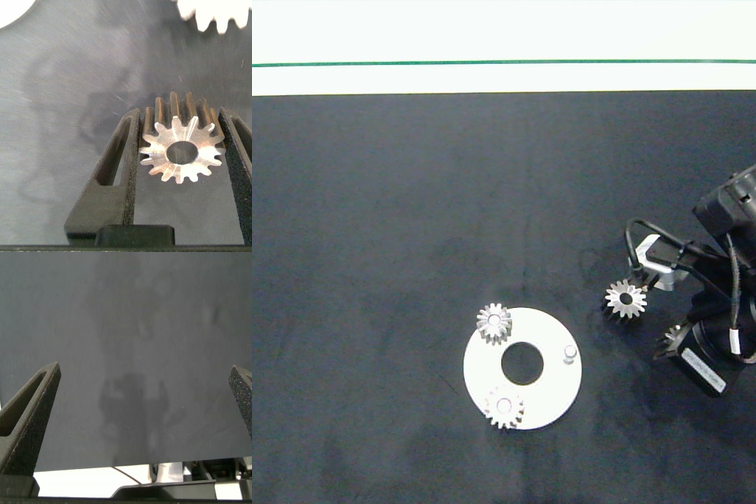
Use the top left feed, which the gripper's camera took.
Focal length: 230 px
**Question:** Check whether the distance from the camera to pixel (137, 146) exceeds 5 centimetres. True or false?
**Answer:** True

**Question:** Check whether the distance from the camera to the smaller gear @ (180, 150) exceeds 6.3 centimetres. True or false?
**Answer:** True

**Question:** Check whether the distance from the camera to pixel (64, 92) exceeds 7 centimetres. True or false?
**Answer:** True

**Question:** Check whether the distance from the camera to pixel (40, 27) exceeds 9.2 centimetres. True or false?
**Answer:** True

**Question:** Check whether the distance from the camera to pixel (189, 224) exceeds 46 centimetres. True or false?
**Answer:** False

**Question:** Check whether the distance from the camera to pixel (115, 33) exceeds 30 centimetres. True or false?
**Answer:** False

